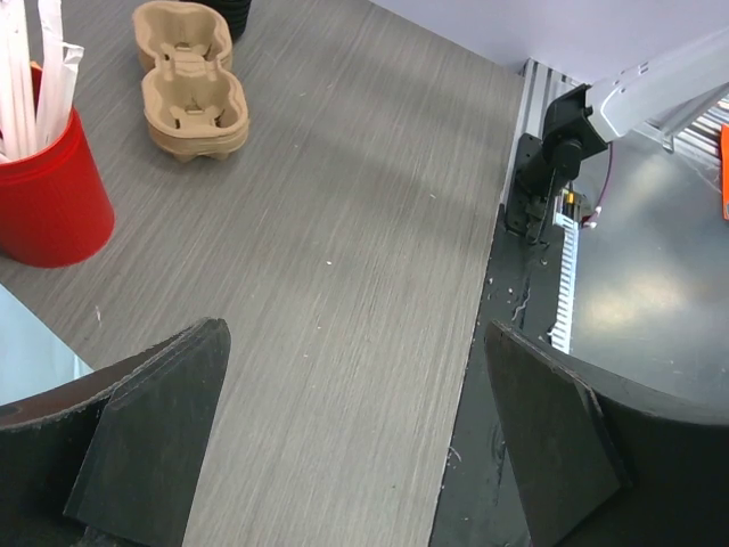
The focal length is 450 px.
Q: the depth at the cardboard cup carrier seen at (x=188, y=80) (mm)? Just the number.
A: 502
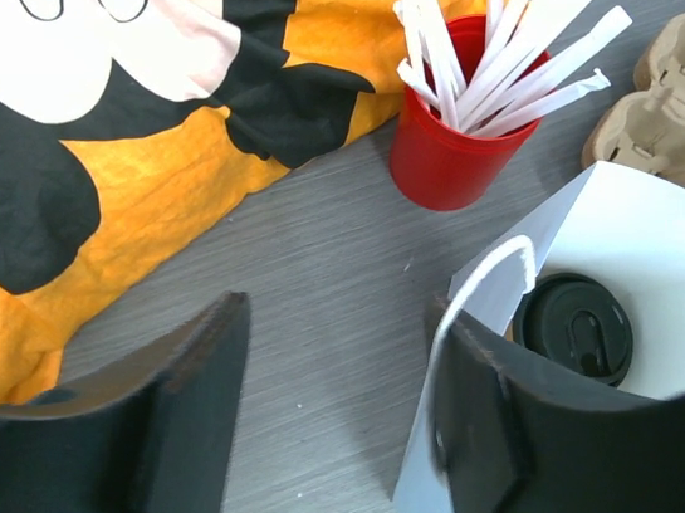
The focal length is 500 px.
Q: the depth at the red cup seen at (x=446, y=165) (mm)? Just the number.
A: 387
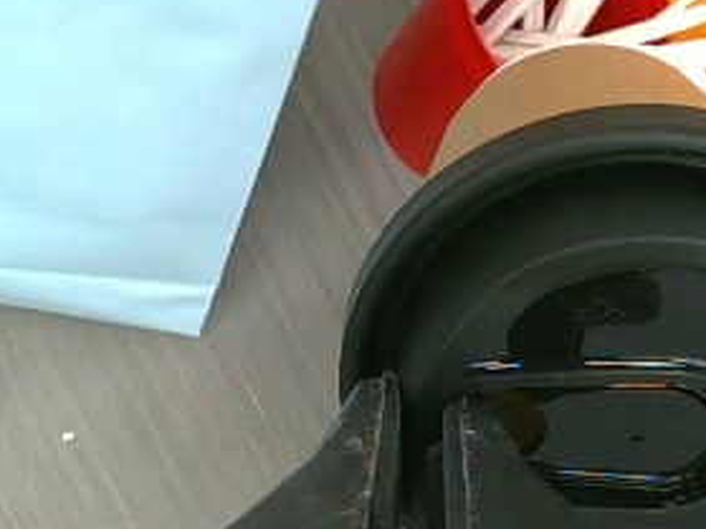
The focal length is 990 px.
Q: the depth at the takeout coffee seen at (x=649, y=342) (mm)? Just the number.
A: 134
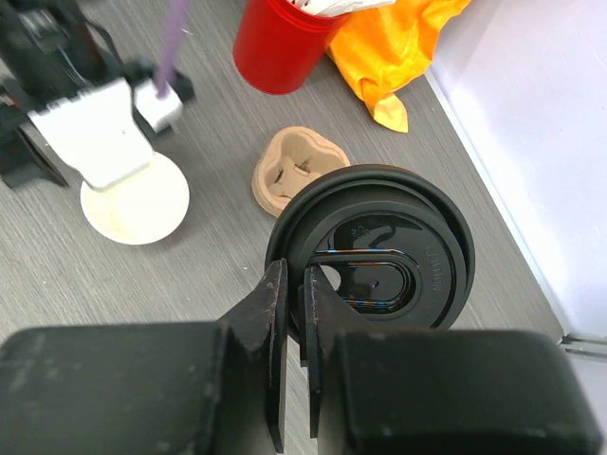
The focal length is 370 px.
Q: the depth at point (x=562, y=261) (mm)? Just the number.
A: 594
